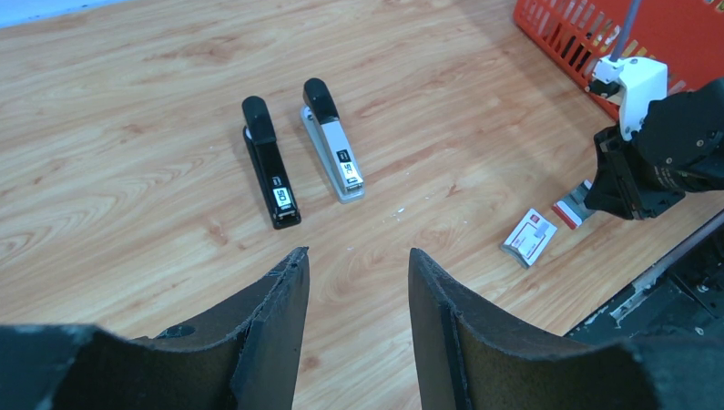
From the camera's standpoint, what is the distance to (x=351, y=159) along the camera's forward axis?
1.470ft

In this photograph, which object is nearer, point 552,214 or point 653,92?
point 653,92

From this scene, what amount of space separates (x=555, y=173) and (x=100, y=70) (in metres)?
0.62

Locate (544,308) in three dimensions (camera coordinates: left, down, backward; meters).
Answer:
(-0.202, 0.115, -0.433)

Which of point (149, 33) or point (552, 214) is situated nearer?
point (552, 214)

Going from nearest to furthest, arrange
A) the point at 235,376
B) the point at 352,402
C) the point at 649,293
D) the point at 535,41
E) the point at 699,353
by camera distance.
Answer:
the point at 699,353 → the point at 235,376 → the point at 352,402 → the point at 649,293 → the point at 535,41

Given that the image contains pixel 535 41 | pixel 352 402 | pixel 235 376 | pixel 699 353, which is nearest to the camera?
pixel 699 353

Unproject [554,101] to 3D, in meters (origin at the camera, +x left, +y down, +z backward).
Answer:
(-0.291, -0.157, -0.595)

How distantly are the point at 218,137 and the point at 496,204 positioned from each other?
357mm

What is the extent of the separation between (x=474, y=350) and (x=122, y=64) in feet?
2.01

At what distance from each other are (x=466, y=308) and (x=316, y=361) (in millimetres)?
324

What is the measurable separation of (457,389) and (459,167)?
1.509 feet

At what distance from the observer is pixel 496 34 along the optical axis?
2.149 ft

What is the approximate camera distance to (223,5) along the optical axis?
1.993 ft

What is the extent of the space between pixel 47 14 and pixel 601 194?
775 millimetres

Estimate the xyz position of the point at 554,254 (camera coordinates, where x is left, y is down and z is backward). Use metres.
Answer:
(-0.229, 0.059, -0.467)

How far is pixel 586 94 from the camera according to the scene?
24.10 inches

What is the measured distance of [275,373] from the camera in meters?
0.09

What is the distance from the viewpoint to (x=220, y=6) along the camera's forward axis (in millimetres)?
605

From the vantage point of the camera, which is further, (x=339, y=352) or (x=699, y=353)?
(x=339, y=352)

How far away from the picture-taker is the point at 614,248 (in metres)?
0.48

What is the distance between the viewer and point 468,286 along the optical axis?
0.43 metres

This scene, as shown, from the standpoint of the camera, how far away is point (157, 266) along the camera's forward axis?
1.325 ft
